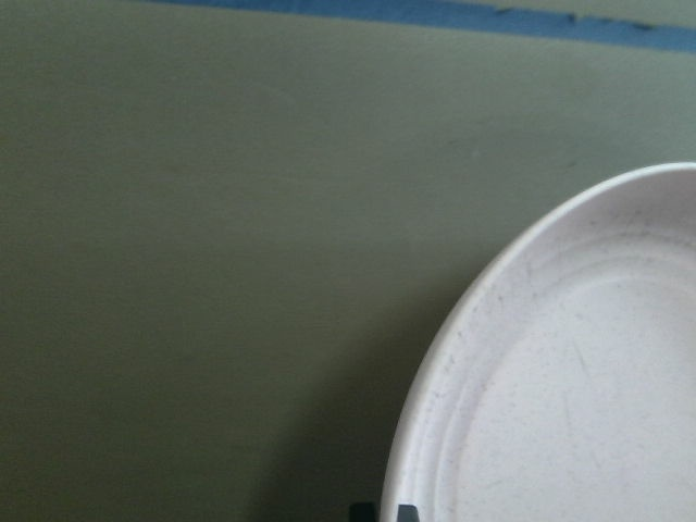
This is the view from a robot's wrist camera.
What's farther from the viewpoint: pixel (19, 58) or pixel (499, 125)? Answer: pixel (499, 125)
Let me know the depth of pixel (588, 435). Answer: ~17.5 centimetres
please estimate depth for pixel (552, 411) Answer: ~17.3 centimetres
